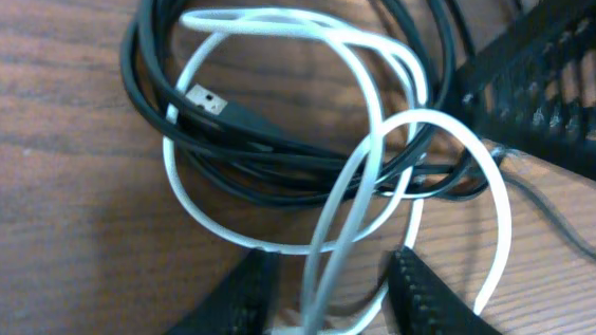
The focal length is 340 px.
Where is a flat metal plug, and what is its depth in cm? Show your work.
Pixel: (208, 103)
Edge pixels: (189, 90), (222, 109)
Span in the image = √((222 − 189)² + (109 − 90)²) = 38 px
True span ≈ 1.3 cm
Depth = focal length × true span ÷ span in the image = 340 × 1.3 ÷ 38 = 11.6 cm
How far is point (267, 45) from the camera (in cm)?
13.2
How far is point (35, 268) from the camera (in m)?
0.094
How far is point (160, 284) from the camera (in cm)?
10.4
